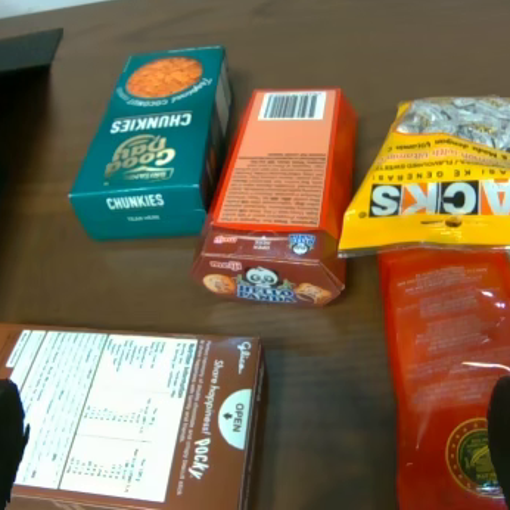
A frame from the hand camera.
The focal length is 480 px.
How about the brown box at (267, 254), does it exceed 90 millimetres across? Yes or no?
No.
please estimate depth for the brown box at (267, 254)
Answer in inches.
9.2 inches.
